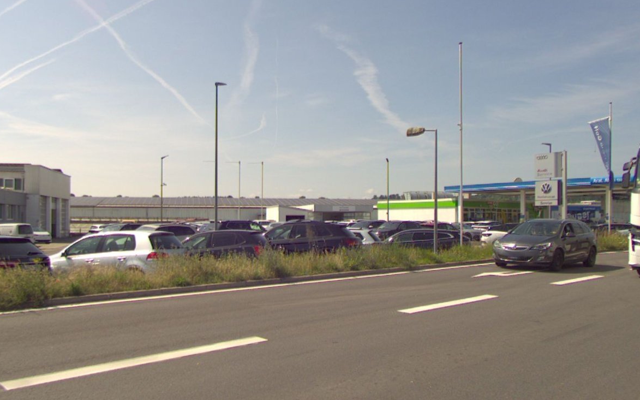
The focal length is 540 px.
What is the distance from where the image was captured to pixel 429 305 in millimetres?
9232

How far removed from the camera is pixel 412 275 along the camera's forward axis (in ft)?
45.0

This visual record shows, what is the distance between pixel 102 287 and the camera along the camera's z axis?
8.81 m

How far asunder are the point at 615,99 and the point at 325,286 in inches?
1091

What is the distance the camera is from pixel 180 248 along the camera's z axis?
12206 millimetres

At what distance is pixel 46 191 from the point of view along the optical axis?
53669mm

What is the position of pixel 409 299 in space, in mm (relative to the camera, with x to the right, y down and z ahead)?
(1545, 1709, 9892)

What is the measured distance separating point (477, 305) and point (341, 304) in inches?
90.5

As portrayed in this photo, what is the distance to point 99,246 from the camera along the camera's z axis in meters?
11.8

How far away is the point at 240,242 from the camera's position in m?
14.0

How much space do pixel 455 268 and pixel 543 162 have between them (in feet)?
51.5

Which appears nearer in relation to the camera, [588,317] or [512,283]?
[588,317]

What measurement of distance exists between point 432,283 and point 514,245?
17.9 feet

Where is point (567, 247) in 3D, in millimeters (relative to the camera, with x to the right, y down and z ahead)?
(7086, 1346, 16952)

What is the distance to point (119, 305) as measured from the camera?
8072 mm

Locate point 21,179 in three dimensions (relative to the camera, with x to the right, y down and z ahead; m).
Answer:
(-29.46, -2.03, 50.01)

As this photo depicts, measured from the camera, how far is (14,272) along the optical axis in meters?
7.87

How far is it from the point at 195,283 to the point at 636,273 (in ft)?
41.7

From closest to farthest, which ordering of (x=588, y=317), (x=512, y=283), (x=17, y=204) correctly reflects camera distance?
(x=588, y=317), (x=512, y=283), (x=17, y=204)

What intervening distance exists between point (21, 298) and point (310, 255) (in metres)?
7.10

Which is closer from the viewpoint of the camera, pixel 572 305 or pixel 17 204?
pixel 572 305

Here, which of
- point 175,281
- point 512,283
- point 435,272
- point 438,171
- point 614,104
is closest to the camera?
point 175,281

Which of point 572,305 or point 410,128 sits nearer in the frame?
point 572,305
